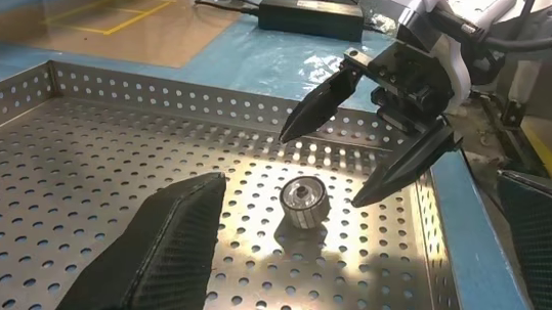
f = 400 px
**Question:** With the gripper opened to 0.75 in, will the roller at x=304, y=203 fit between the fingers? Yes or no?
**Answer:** no

